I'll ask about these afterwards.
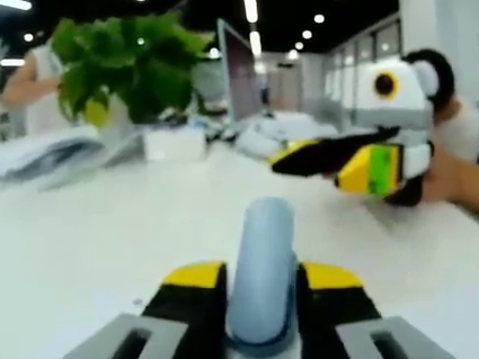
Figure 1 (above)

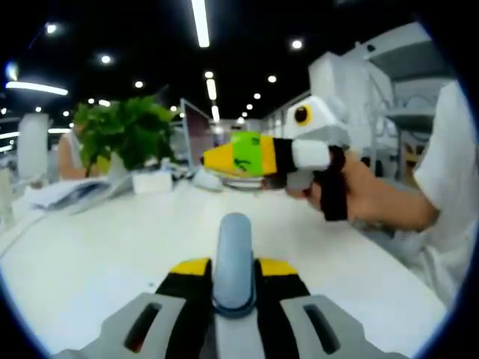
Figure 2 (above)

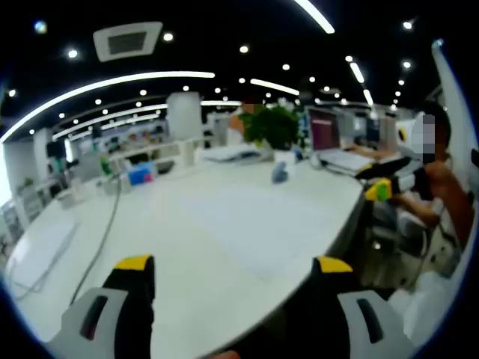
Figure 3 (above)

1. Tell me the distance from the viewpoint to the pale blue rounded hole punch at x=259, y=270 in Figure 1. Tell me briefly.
Maybe 8.2 centimetres.
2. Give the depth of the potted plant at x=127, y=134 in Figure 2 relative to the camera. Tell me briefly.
Looks like 28.4 centimetres.
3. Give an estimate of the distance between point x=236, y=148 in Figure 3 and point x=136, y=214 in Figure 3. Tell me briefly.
Straight line: 88.1 centimetres.
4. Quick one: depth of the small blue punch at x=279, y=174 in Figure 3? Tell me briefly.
Maybe 45.5 centimetres.
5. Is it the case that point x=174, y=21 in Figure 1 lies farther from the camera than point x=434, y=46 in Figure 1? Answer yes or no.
No
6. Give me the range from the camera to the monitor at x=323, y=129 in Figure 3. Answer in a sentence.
It's 72.2 centimetres away.
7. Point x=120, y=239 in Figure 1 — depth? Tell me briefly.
17.2 centimetres.
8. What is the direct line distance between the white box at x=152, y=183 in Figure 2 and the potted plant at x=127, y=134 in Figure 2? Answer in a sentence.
It's about 13.2 centimetres.
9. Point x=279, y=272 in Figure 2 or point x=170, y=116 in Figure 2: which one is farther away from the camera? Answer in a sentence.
Point x=170, y=116 in Figure 2 is the farther one.
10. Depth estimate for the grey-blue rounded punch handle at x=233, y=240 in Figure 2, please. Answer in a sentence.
The grey-blue rounded punch handle at x=233, y=240 in Figure 2 sits about 9.0 centimetres away.
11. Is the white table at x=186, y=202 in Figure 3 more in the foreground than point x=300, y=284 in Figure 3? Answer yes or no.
No
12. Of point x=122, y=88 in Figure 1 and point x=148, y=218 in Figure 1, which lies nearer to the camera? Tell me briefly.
Point x=148, y=218 in Figure 1.
